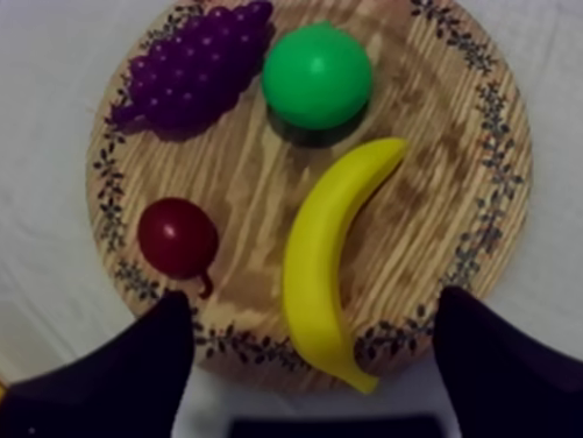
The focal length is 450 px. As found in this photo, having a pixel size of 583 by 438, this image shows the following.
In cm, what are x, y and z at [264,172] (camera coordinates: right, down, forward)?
(-1.9, -3.3, 32.5)

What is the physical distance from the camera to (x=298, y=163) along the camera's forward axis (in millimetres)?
320

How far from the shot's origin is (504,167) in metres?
0.273

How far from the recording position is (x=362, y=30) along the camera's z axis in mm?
322

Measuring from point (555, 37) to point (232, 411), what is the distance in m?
0.376

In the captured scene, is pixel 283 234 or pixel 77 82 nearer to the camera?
pixel 283 234

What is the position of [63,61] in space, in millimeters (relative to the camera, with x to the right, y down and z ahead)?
(-231, -158, 391)

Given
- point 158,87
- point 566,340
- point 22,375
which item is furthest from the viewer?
point 22,375

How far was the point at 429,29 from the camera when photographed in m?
0.306

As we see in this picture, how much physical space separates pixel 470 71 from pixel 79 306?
0.356 m

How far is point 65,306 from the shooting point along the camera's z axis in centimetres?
34.5

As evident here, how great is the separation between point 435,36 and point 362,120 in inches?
3.44

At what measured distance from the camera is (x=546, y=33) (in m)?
0.289

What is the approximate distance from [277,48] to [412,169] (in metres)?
0.122

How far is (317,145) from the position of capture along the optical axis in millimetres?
320

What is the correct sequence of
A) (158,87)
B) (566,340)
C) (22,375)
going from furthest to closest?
(22,375)
(158,87)
(566,340)

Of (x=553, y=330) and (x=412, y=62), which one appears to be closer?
(x=553, y=330)

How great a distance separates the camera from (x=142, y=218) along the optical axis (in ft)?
0.948

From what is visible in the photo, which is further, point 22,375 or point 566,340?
point 22,375

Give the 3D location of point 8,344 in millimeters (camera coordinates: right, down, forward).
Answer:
(-271, 118, 355)

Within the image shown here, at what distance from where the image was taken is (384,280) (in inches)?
11.44

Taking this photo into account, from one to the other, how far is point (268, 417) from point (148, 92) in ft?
0.805

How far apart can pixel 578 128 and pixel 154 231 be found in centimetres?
30.7
